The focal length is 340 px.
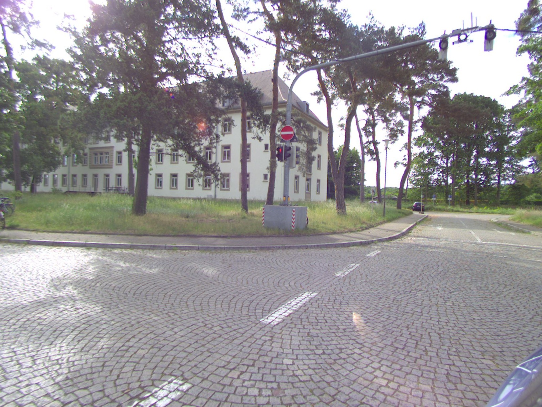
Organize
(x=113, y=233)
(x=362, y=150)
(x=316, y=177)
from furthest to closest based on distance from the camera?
1. (x=316, y=177)
2. (x=362, y=150)
3. (x=113, y=233)

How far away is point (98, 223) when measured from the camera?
474 inches

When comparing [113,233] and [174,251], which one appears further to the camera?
[113,233]

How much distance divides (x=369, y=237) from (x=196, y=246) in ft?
22.5

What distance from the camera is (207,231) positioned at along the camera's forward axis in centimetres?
1183

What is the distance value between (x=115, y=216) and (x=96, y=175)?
158 feet

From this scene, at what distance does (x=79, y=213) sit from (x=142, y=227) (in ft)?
11.2

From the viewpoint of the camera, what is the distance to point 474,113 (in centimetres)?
3346

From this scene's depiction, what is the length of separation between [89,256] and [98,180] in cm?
5318

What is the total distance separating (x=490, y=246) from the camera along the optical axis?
11.9 m

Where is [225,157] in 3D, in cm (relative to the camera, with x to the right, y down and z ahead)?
(-632, -607, 4578)

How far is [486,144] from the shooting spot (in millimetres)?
80431

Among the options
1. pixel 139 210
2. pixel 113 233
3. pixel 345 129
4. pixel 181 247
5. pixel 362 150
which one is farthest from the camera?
pixel 362 150

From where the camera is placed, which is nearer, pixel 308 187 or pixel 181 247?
pixel 181 247

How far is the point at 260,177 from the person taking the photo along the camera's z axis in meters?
40.6

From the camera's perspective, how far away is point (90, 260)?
7.02m

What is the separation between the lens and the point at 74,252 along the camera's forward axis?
8.09m

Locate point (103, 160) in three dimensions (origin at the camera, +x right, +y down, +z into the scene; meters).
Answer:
(-27.42, -6.79, 53.98)

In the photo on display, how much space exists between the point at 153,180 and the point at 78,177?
60.4 feet

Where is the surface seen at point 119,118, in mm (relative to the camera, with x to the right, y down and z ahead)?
(-4713, -2537, 10219)

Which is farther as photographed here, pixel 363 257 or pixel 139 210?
pixel 139 210

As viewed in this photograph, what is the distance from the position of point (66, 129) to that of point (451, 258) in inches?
480

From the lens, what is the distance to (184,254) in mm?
8366
